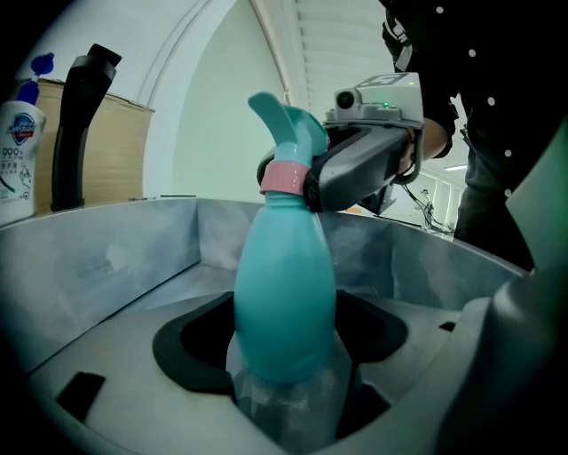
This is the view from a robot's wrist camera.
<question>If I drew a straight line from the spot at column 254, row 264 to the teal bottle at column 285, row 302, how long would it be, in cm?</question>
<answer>2.3 cm</answer>
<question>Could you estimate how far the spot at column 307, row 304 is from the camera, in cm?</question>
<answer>5.9 cm</answer>
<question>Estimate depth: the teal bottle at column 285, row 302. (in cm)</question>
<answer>5.7 cm</answer>
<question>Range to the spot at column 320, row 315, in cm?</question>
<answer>6.2 cm</answer>
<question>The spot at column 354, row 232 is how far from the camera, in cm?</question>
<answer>18.9 cm</answer>
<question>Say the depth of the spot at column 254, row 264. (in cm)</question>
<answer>6.2 cm</answer>
